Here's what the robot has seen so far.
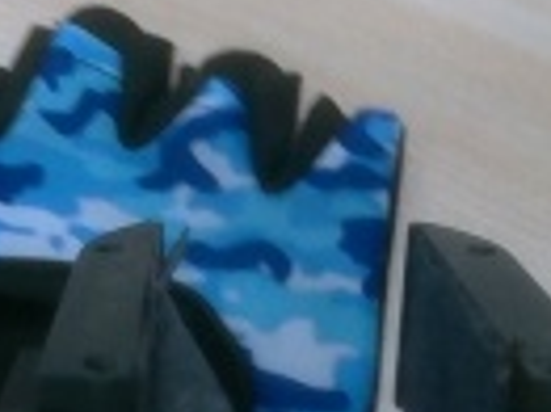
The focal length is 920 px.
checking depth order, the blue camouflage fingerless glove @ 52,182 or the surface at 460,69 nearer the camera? the blue camouflage fingerless glove @ 52,182
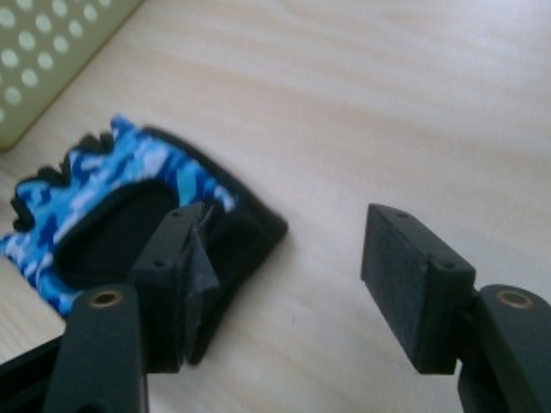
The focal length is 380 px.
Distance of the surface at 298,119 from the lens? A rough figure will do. about 19 centimeters
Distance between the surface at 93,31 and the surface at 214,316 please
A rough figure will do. about 21 centimeters
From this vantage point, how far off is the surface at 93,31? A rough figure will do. about 24 centimeters
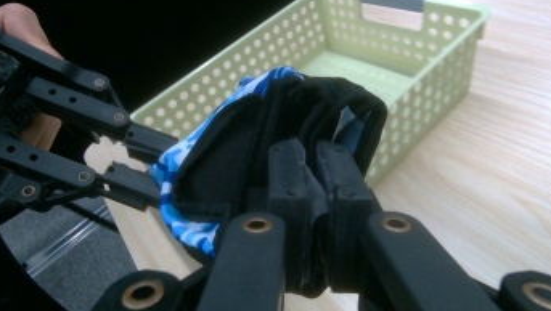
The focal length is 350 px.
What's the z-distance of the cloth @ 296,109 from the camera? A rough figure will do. about 10 centimeters
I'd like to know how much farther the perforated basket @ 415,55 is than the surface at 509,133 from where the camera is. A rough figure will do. about 7 centimeters
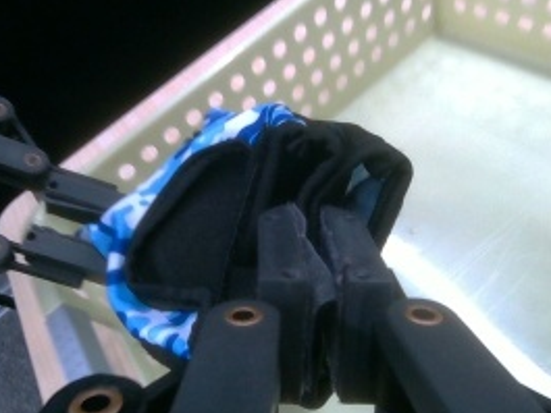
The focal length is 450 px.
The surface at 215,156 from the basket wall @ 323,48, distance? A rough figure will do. about 16 centimeters
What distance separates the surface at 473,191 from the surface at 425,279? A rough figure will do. about 5 centimeters
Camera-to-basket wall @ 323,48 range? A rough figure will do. about 27 centimeters
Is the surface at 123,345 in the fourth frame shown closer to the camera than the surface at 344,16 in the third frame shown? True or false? true
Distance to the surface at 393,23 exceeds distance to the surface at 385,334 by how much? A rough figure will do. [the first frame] about 3 centimeters
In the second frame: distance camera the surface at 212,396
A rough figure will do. about 14 centimeters
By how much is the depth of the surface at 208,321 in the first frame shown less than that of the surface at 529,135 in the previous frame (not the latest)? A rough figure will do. 15 centimeters
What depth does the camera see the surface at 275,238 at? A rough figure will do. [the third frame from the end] about 16 centimeters
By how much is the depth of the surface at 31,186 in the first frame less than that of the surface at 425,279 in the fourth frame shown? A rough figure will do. 7 centimeters
